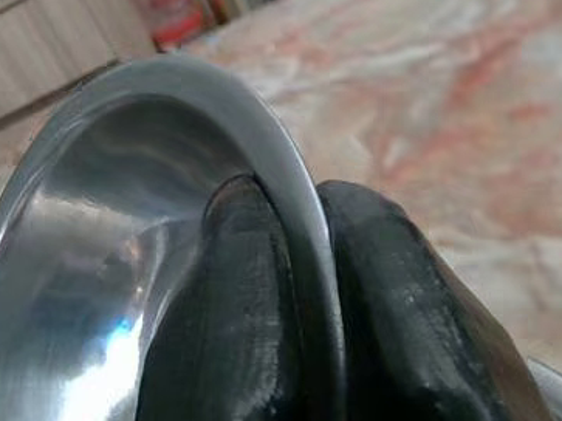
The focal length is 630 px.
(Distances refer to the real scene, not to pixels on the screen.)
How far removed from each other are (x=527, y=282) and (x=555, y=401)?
0.11m

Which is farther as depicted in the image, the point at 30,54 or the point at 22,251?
the point at 30,54

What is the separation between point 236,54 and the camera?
709mm

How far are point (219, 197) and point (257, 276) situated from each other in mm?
23

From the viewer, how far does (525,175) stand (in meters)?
0.33

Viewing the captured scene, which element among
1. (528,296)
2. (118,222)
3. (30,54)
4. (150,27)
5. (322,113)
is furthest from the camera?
(150,27)

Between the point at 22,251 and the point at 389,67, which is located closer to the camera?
the point at 22,251

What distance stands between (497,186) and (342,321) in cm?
28.5

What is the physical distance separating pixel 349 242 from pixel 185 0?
1221 mm

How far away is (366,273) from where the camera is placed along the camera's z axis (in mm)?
70

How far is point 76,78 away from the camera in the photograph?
97.3cm

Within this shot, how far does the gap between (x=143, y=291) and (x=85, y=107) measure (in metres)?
0.05

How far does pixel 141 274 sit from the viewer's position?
0.517 ft

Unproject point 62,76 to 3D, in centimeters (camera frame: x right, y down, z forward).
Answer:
(-35.4, -21.6, 96.9)

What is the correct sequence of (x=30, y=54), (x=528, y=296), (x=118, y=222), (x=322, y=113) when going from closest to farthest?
(x=118, y=222)
(x=528, y=296)
(x=322, y=113)
(x=30, y=54)

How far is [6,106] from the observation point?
3.235 ft

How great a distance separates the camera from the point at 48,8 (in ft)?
2.99

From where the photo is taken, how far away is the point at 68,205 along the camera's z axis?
0.504ft

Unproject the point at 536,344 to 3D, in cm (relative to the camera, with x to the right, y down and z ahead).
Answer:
(9.8, 5.1, 25.3)

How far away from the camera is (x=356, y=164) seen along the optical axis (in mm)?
408

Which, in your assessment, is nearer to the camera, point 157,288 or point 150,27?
point 157,288

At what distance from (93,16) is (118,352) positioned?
87.2 centimetres

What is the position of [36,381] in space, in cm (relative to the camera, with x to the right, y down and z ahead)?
(-6.2, 4.3, 15.5)
